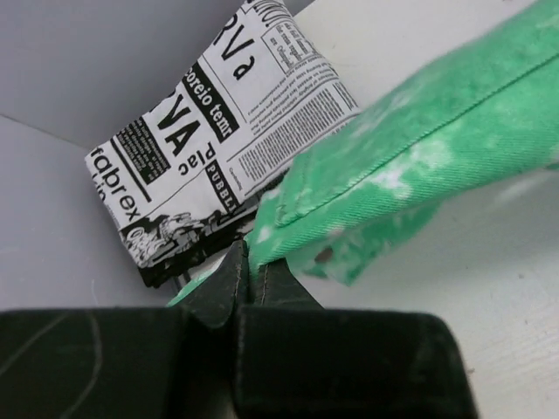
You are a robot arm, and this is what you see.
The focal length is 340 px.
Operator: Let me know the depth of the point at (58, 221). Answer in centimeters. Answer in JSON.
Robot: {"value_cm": 39.9}
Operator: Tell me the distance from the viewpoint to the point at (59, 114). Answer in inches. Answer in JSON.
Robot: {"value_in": 17.7}
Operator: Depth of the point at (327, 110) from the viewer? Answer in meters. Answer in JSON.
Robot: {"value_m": 0.357}
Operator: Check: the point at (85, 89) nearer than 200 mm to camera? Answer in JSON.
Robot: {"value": false}
